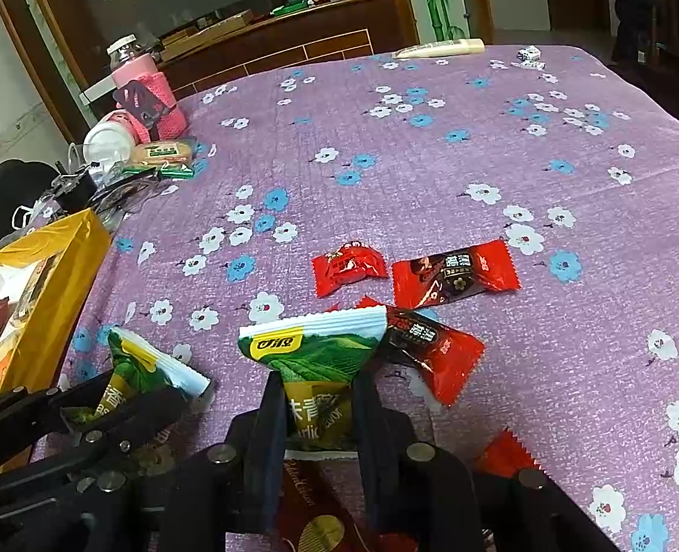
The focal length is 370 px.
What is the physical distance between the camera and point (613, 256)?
6.62 inches

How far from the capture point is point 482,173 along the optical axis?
246 mm

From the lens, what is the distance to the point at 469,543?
0.048 metres

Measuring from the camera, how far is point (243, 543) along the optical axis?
116 millimetres

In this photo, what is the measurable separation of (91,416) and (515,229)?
0.247m

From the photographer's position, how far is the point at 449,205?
9.12 inches

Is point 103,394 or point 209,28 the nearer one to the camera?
point 103,394

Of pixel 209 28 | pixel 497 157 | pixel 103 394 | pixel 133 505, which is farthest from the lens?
pixel 209 28

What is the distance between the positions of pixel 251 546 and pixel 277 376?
7.8cm

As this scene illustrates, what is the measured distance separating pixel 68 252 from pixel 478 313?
30.0 cm

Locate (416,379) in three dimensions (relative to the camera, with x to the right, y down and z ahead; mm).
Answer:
(34, 45, 155)

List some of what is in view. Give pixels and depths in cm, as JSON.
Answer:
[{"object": "dark red wafer bar", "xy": [334, 546], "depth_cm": 10.4}]

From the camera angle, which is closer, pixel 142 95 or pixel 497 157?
pixel 497 157

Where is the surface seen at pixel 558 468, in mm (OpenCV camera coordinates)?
(86, 73, 109)

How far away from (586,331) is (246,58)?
1.177 metres

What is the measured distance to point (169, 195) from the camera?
0.340 meters

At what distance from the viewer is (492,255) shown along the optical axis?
18.1 cm

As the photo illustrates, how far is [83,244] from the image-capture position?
0.857 ft
